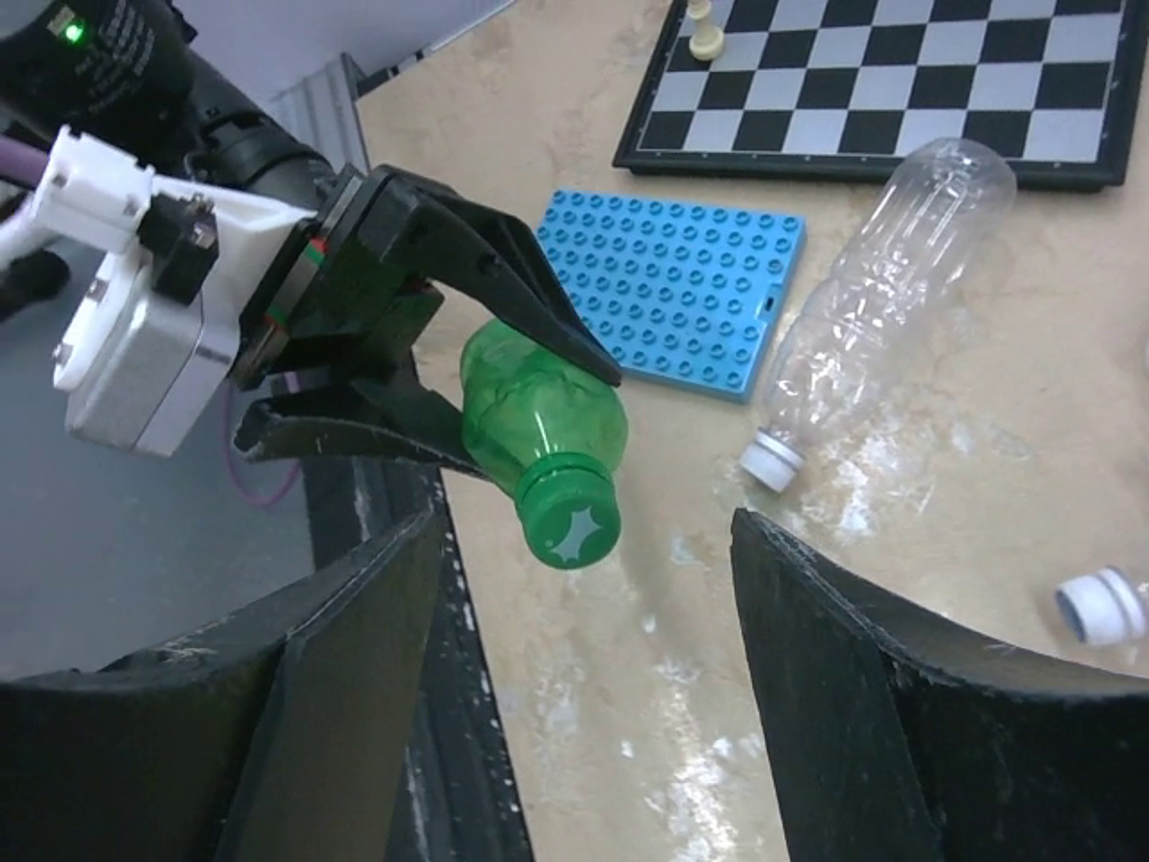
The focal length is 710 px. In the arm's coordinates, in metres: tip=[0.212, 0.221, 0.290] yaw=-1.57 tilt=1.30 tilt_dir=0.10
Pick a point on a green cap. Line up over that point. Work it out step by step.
Green cap: at (564, 494)
Going straight down, the gripper lands at: (756, 660)
Error right in the picture ≈ -0.023 m
Error up in the picture ≈ 0.025 m
Picture right, in the arm's axes = (cos(yaw), sin(yaw)) = (cos(-1.57), sin(-1.57)) = (0.001, -1.000)
Picture up, in the arm's axes = (-sin(yaw), cos(yaw)) = (1.000, 0.001)
Move = error right × picture right + error up × picture up = -0.023 × (0.001, -1.000) + 0.025 × (1.000, 0.001) = (0.025, 0.023) m
Goal = tip + move = (0.212, 0.221) + (0.025, 0.023) = (0.237, 0.244) m
Distance to move = √(0.025² + 0.023²) = 0.034 m
Lined up before moving (within 0.02 m)? 0.034 ≥ 0.02, so no
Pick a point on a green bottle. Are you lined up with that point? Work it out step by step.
Green bottle: at (544, 426)
Going straight down, the gripper lands at: (756, 660)
Error right in the picture ≈ -0.036 m
Error up in the picture ≈ 0.055 m
Picture right, in the arm's axes = (cos(yaw), sin(yaw)) = (cos(-1.57), sin(-1.57)) = (0.001, -1.000)
Picture up, in the arm's axes = (-sin(yaw), cos(yaw)) = (1.000, 0.001)
Move = error right × picture right + error up × picture up = -0.036 × (0.001, -1.000) + 0.055 × (1.000, 0.001) = (0.055, 0.036) m
Goal = tip + move = (0.212, 0.221) + (0.055, 0.036) = (0.267, 0.257) m
Distance to move = √(0.055² + 0.036²) = 0.066 m
Lined up (within 0.02 m)? 0.066 ≥ 0.02, so no
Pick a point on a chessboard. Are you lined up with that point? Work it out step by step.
Chessboard: at (823, 88)
Going straight down, the gripper lands at: (756, 660)
Error right in the picture ≈ 0.082 m
Error up in the picture ≈ 0.365 m
Picture right, in the arm's axes = (cos(yaw), sin(yaw)) = (cos(-1.57), sin(-1.57)) = (0.001, -1.000)
Picture up, in the arm's axes = (-sin(yaw), cos(yaw)) = (1.000, 0.001)
Move = error right × picture right + error up × picture up = 0.082 × (0.001, -1.000) + 0.365 × (1.000, 0.001) = (0.365, -0.082) m
Goal = tip + move = (0.212, 0.221) + (0.365, -0.082) = (0.577, 0.139) m
Distance to move = √(0.365² + (-0.082)²) = 0.374 m
Lined up (within 0.02 m)? 0.374 ≥ 0.02, so no
